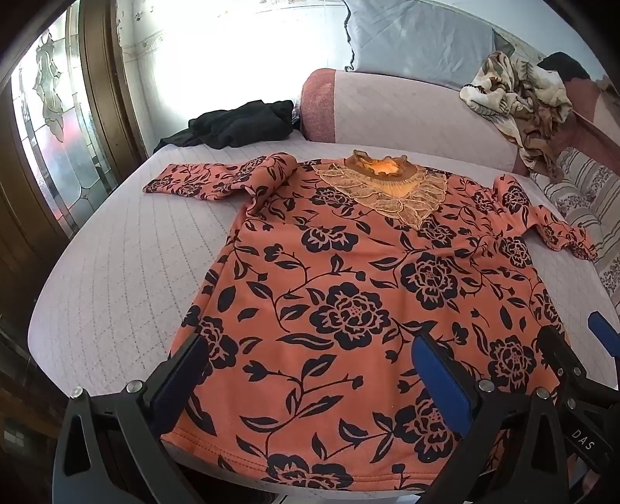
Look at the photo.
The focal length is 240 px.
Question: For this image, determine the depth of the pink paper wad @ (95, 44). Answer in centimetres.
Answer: not visible

Question: Is a pink bolster visible? Return a boolean.
Answer: true

Question: depth from camera for the surface at (272, 250)
Answer in centimetres.
Answer: 28 cm

Question: Locate the pale quilted bed with one point.
Answer: (116, 279)

Question: Need to know if the black garment @ (240, 124) is further from the camera than the surface at (312, 433). Return a boolean.
Answer: true

